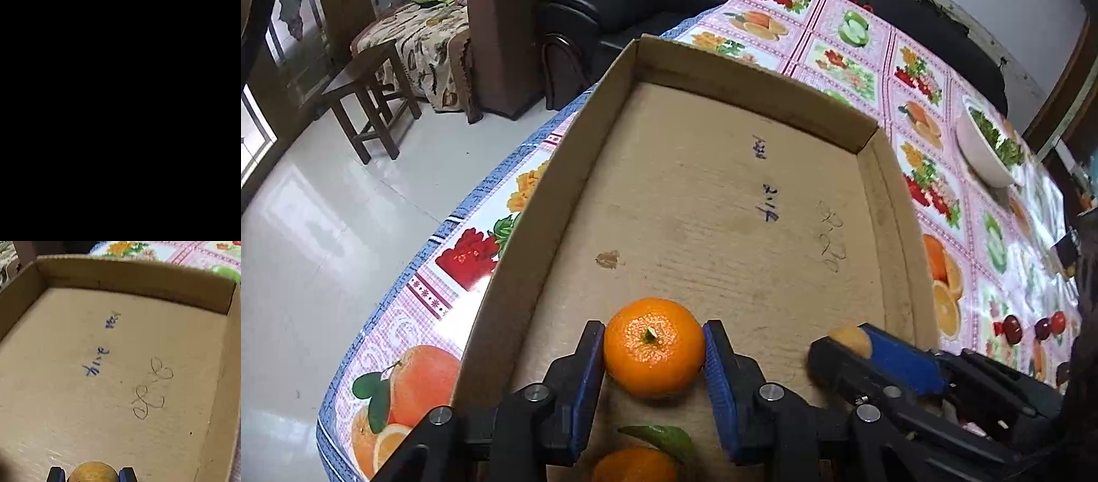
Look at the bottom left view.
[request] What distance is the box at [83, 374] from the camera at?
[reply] 17.9 centimetres
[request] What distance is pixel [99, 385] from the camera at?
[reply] 17.1 centimetres
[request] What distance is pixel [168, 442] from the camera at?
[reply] 14.0 centimetres
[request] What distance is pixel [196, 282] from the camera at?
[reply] 20.2 centimetres
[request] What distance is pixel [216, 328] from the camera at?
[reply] 20.0 centimetres
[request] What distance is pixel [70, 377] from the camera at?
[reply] 17.8 centimetres
